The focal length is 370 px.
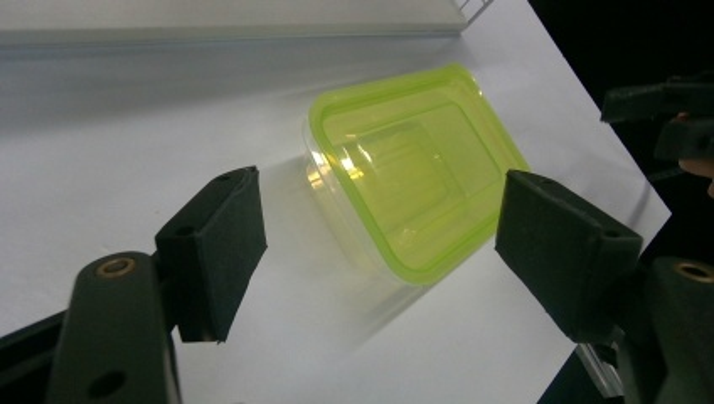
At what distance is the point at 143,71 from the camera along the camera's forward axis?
198mm

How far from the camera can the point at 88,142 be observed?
17.1 cm

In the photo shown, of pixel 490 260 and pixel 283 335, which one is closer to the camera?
pixel 283 335

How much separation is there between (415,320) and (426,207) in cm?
7.9

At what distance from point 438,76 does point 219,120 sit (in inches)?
5.73

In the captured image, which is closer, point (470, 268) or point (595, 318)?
point (595, 318)

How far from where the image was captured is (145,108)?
0.626 ft

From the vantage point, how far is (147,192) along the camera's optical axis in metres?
0.176

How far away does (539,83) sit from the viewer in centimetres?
44.2

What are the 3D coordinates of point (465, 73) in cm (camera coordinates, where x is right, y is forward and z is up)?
(7.8, 26.2, 9.3)

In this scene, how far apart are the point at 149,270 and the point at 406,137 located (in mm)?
230

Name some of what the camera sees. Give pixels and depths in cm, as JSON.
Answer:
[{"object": "box", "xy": [416, 172], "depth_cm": 26.9}]

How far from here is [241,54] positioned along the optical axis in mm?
235

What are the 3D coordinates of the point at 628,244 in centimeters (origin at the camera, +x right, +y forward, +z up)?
(5.4, 7.1, -0.8)

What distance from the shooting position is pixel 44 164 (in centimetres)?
15.9

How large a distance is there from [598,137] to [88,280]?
55.1cm

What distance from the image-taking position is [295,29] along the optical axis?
253mm

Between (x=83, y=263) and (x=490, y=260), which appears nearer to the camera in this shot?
(x=83, y=263)
